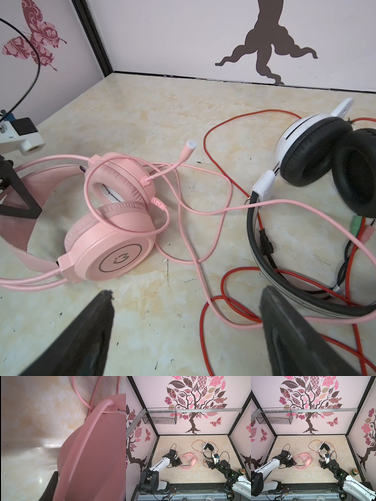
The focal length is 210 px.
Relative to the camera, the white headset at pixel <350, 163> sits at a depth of 0.272 m.
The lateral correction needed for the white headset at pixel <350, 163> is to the right.
